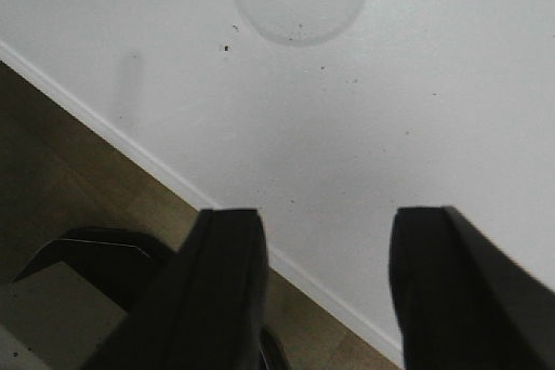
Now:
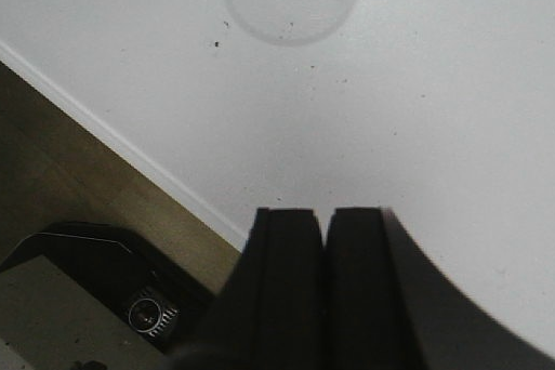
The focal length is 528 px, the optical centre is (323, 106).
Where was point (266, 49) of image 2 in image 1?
[276, 51]
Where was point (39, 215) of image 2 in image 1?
[57, 222]
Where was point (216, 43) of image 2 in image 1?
[226, 47]
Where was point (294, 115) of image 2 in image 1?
[306, 116]
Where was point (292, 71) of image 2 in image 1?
[302, 73]
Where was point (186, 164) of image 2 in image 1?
[199, 169]
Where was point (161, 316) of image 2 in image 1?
hidden
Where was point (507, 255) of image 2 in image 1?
[525, 253]
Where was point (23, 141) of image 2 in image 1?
[40, 148]
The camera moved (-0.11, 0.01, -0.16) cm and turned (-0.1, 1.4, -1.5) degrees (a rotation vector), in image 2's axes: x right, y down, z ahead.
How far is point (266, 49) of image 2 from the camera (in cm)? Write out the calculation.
Match in image 1: (276, 51)
Lens distortion: small
Corrected for the turn = (276, 51) rotated by (0.1, -1.4, 1.5) degrees = (264, 49)
Parallax in x = 264 - 266 = -2 px, too small to triangulate
Depth by eye ≈ 34.9 cm
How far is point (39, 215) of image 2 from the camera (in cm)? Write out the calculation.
Match in image 1: (57, 222)
Lens distortion: small
Corrected for the turn = (57, 222) rotated by (0.1, -1.4, 1.5) degrees = (38, 215)
Parallax in x = 38 - 39 = -1 px, too small to triangulate
Depth by eye ≈ 106.7 cm
